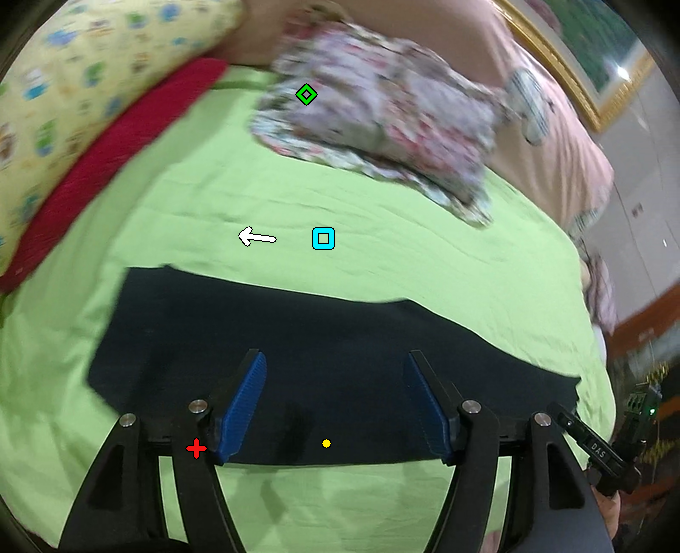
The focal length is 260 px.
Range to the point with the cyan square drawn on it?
Around 0.280 m.

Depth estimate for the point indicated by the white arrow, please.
Around 0.241 m.

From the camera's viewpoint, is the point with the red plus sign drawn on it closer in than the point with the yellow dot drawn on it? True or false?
True.

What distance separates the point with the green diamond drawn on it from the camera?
Around 0.312 m.

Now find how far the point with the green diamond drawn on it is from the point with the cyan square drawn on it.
Around 0.238 m.

